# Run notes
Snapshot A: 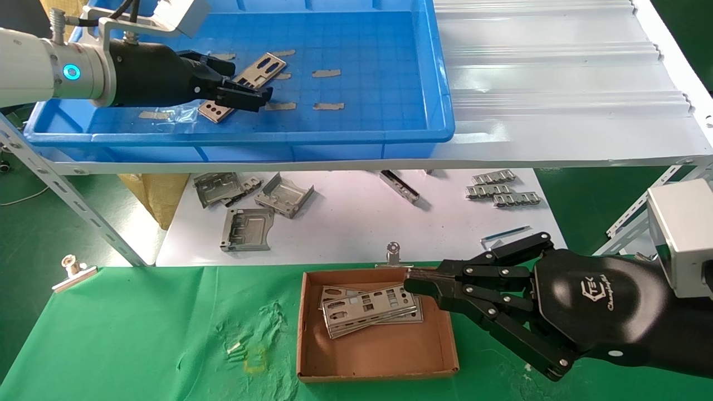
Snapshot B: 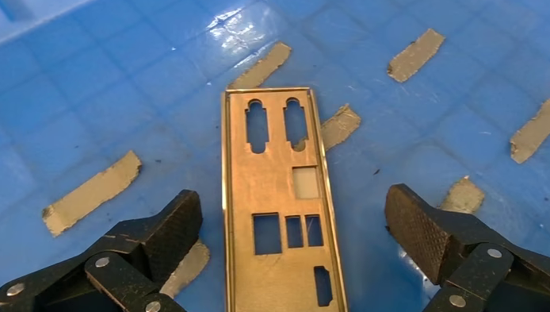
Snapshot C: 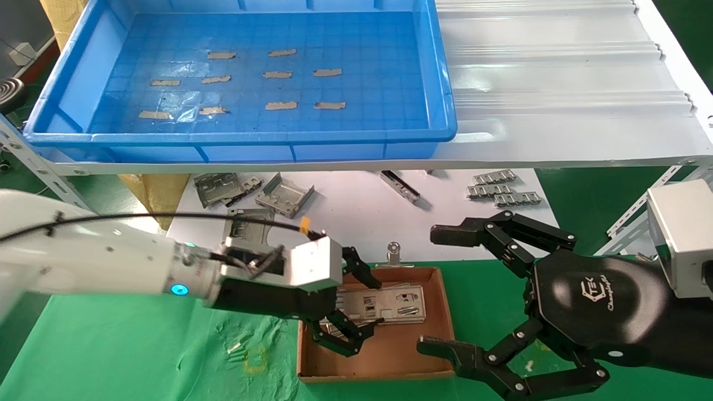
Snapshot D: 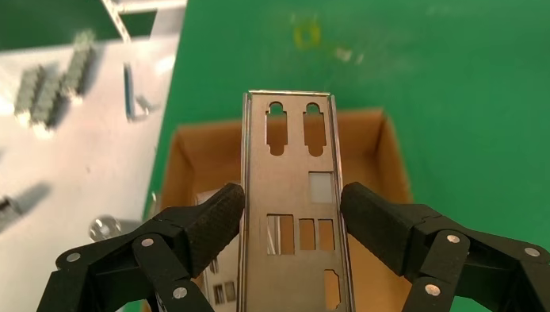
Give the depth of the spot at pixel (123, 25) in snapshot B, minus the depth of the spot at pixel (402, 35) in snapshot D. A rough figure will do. -152 millimeters.
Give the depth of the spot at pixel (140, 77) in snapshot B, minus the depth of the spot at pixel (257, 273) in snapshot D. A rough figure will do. 85 millimeters.
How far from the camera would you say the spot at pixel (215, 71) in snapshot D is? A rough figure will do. 404 millimeters.
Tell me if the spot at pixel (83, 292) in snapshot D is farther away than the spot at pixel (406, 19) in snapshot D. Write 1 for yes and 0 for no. 0
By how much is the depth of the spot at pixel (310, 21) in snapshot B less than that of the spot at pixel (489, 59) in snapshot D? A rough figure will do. 113 millimeters.
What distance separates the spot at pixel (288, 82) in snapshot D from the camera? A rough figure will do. 383 millimeters.
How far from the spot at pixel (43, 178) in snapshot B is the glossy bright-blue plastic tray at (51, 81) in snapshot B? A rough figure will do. 74 millimeters.
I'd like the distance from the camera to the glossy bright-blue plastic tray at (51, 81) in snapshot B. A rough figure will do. 230 millimeters.
